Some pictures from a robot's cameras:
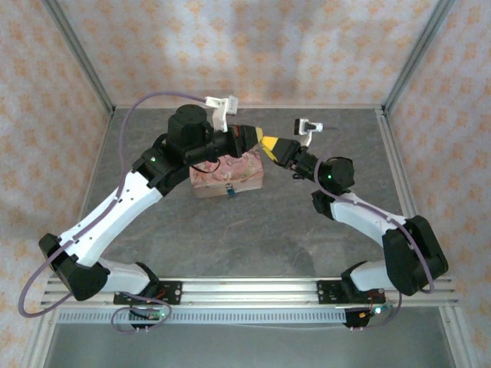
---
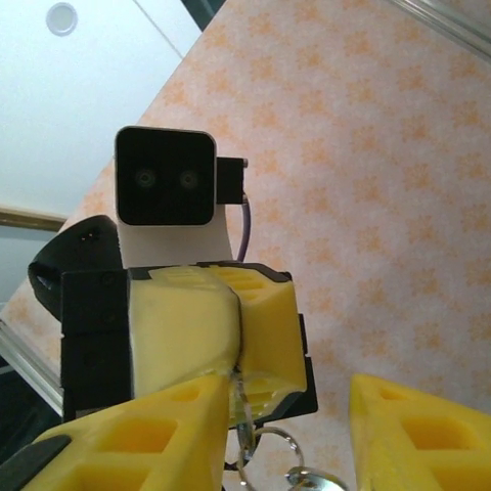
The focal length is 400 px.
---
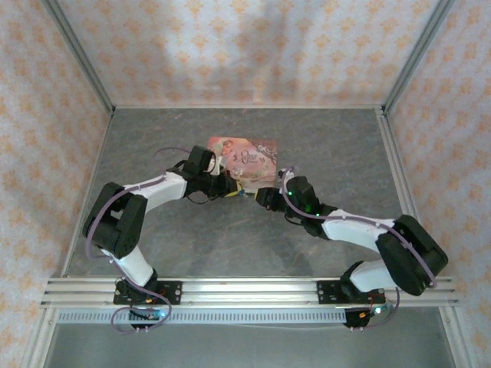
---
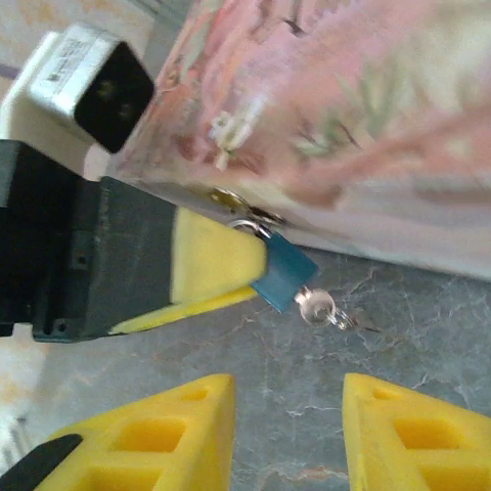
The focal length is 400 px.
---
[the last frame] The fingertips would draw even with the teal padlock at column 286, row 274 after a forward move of 7.1 centimeters.
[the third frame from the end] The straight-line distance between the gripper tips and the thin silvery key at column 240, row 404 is 1.6 centimeters.
